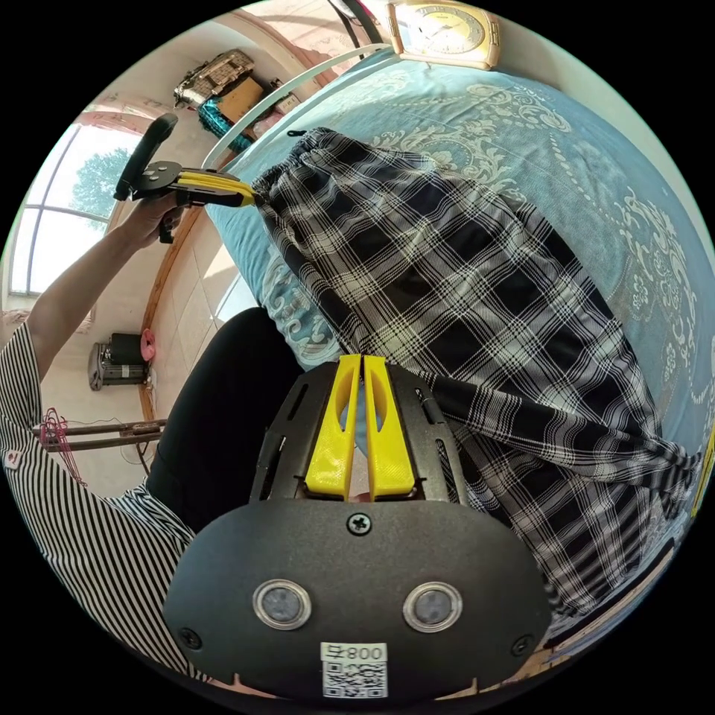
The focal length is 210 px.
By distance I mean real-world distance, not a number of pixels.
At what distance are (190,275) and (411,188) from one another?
248.4cm

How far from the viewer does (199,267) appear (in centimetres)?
160.9

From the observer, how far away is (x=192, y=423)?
0.208 meters

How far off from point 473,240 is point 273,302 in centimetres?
25.6

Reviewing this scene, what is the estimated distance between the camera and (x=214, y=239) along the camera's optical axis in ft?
5.001

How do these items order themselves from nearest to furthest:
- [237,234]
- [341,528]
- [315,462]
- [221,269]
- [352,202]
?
[341,528]
[315,462]
[352,202]
[237,234]
[221,269]

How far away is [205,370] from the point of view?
23.9 cm

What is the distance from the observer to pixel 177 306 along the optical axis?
1.806m

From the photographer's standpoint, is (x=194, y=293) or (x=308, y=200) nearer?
(x=308, y=200)

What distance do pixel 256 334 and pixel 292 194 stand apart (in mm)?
229

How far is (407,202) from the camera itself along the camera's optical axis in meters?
0.204

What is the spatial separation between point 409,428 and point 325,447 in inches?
1.28

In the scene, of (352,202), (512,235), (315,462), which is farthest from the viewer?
(352,202)

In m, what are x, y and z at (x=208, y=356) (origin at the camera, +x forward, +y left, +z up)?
(0.251, 0.206, 0.014)

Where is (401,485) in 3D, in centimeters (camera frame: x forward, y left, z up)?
(6.0, -1.5, -3.8)

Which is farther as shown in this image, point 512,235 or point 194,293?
point 194,293

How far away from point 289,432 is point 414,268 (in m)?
0.200

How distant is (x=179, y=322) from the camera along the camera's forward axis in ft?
5.777

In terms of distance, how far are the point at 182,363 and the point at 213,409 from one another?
6.947 feet

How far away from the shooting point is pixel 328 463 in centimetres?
6.6

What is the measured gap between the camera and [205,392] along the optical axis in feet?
0.737

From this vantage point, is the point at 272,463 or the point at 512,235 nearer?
the point at 272,463

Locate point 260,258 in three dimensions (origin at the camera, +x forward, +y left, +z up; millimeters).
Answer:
(290, 152, 172)
